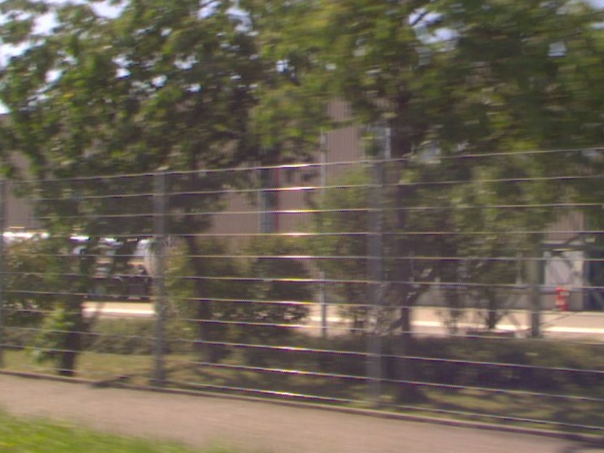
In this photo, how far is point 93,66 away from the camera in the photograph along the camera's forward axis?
10.1m

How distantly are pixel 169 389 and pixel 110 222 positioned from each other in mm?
2009

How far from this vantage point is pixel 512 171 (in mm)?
9032

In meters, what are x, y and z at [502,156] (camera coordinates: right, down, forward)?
(2.21, -0.75, 9.31)

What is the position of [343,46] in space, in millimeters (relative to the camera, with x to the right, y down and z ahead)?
(378, -1518, 7542)

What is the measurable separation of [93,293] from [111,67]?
291 cm

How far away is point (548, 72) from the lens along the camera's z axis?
24.7 ft

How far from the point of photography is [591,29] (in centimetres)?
767

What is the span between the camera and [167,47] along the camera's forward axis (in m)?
10.6

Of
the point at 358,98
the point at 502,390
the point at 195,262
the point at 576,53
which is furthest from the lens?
the point at 195,262

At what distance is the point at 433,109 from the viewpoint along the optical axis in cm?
862

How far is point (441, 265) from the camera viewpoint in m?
12.1

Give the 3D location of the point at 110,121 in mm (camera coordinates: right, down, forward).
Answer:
(-2375, -1258, 10971)

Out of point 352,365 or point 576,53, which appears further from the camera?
point 352,365

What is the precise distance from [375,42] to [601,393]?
4.38 meters

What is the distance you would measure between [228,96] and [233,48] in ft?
2.22

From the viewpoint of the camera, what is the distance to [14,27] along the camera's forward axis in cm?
1066

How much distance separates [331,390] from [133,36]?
505cm

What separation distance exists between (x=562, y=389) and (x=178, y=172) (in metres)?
4.86

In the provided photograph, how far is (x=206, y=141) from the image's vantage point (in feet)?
36.4

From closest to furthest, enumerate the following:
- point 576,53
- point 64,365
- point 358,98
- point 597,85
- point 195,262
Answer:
point 576,53
point 597,85
point 358,98
point 64,365
point 195,262

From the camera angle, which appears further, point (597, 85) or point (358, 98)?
point (358, 98)

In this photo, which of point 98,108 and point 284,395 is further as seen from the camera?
point 98,108
